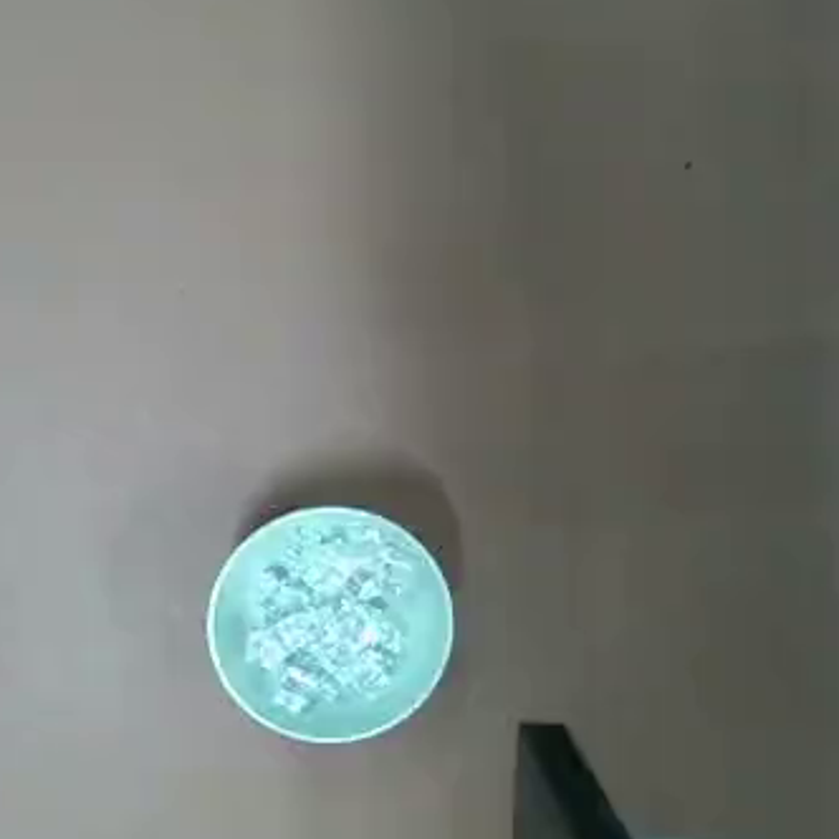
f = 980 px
Looking at the image, how far left or right of the fingertips is the small pale green bowl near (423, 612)? Answer in a sentence.
Relative to the jaws, the side-to-side position of the small pale green bowl is 8.1 centimeters to the right.
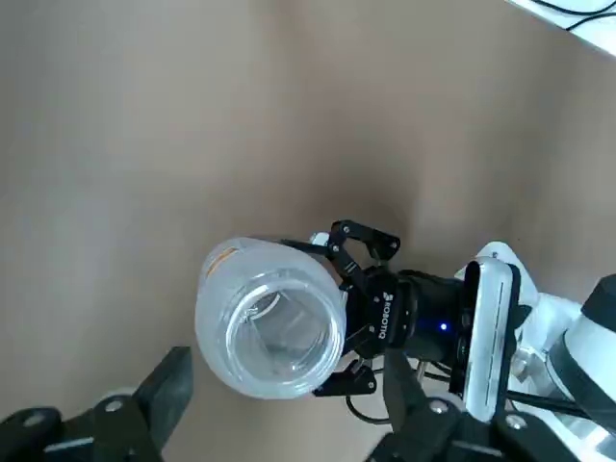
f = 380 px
Looking at the image, how far left or right of the fingertips is the bottle? Answer in a sentence.
Relative to the jaws, the side-to-side position of the bottle is 2.0 centimeters to the left.
